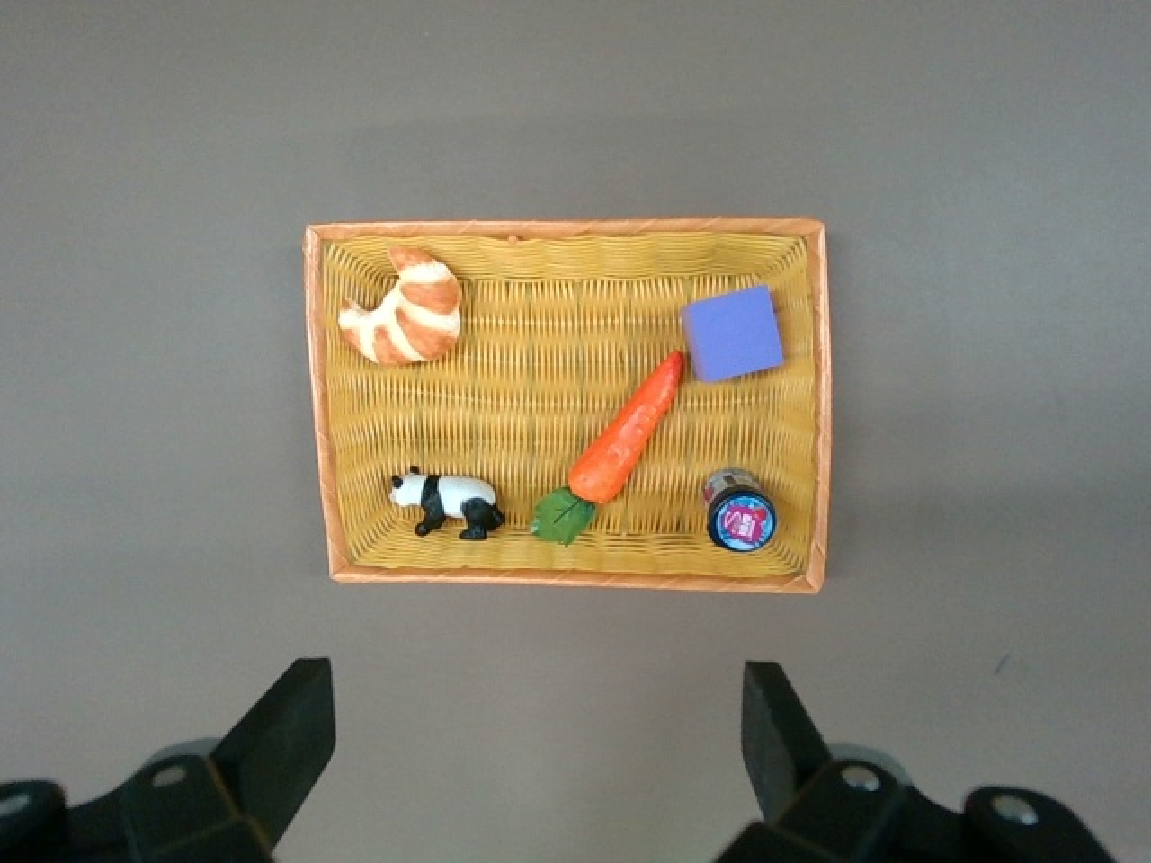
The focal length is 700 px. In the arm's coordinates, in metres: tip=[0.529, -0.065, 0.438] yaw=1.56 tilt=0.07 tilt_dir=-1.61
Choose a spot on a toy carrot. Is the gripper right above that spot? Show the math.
Toy carrot: at (597, 477)
Where the gripper would land: (604, 473)
Gap right in the image ~ -0.005 m
Gap up in the image ~ -0.003 m
Image right, in the arm's axes = (cos(yaw), sin(yaw)) = (cos(1.56), sin(1.56)) = (0.011, 1.000)
Image up, in the arm's axes = (-sin(yaw), cos(yaw)) = (-1.000, 0.011)
Move = gap right * image right + gap up * image up = -0.005 * (0.011, 1.000) + (-0.003) * (-1.000, 0.011) = (0.003, -0.005) m
Target = tip + move = (0.529, -0.065) + (0.003, -0.005) = (0.532, -0.070) m
Distance to move = sqrt(0.003**2 + (-0.005)**2) = 0.006 m
Lined up (within 0.02 m)? 0.006 < 0.02, so yes
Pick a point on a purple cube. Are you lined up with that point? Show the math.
Purple cube: at (732, 331)
Where the gripper would land: (604, 473)
Gap right in the image ~ 0.098 m
Gap up in the image ~ 0.108 m
Image right, in the arm's axes = (cos(yaw), sin(yaw)) = (cos(1.56), sin(1.56)) = (0.011, 1.000)
Image up, in the arm's axes = (-sin(yaw), cos(yaw)) = (-1.000, 0.011)
Move = gap right * image right + gap up * image up = 0.098 * (0.011, 1.000) + 0.108 * (-1.000, 0.011) = (-0.107, 0.099) m
Target = tip + move = (0.529, -0.065) + (-0.107, 0.099) = (0.422, 0.034) m
Distance to move = sqrt((-0.107)**2 + 0.099**2) = 0.146 m
Lined up (within 0.02 m)? 0.146 >= 0.02, so no
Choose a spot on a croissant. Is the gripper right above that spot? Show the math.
Croissant: at (414, 328)
Where the gripper would land: (604, 473)
Gap right in the image ~ -0.147 m
Gap up in the image ~ 0.118 m
Image right, in the arm's axes = (cos(yaw), sin(yaw)) = (cos(1.56), sin(1.56)) = (0.011, 1.000)
Image up, in the arm's axes = (-sin(yaw), cos(yaw)) = (-1.000, 0.011)
Move = gap right * image right + gap up * image up = -0.147 * (0.011, 1.000) + 0.118 * (-1.000, 0.011) = (-0.120, -0.146) m
Target = tip + move = (0.529, -0.065) + (-0.120, -0.146) = (0.409, -0.211) m
Distance to move = sqrt((-0.120)**2 + (-0.146)**2) = 0.189 m
Lined up (within 0.02 m)? 0.189 >= 0.02, so no
